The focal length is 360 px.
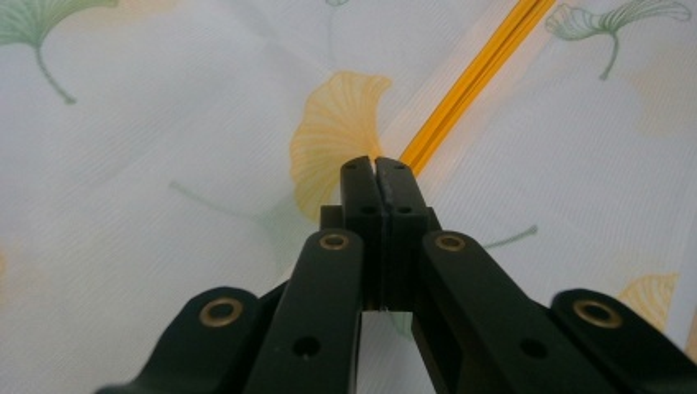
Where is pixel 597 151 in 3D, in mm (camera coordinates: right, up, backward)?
(99, 18, -142)

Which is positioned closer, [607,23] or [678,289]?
[678,289]

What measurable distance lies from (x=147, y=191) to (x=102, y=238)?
19 millimetres

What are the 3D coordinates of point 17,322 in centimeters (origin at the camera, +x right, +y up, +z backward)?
(-9.2, -3.5, -9.9)

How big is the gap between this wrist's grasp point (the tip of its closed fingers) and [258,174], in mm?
43

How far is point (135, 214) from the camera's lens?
0.113m

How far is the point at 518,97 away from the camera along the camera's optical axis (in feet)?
0.477

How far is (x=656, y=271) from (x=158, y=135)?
18.3 cm

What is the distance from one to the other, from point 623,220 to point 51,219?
19.6 cm

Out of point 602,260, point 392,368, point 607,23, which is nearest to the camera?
point 392,368

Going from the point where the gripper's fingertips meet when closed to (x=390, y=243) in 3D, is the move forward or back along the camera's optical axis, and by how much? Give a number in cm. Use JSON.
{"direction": "back", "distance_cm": 3.2}

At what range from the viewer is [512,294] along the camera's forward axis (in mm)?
59

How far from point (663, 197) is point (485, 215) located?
77 millimetres

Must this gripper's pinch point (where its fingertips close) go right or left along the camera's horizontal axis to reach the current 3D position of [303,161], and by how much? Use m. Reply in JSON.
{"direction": "left", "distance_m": 0.026}

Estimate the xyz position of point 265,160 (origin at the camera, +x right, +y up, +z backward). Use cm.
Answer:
(-2.9, 1.3, -12.3)

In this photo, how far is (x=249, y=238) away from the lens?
113mm

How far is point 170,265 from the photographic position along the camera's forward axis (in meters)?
0.108

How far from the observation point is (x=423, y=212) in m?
0.079

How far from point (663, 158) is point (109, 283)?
20.8 cm

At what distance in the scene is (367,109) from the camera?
135mm

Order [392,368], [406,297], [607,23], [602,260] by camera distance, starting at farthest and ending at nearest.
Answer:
[607,23]
[602,260]
[392,368]
[406,297]

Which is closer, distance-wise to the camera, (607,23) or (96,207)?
(96,207)

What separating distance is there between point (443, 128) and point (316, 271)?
0.300 ft

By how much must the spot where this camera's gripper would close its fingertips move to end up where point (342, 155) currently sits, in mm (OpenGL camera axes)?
(-12, 17, -16)

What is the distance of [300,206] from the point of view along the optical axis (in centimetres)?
12.0

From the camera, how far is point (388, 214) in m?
0.080

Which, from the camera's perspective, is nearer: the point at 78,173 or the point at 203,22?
the point at 78,173
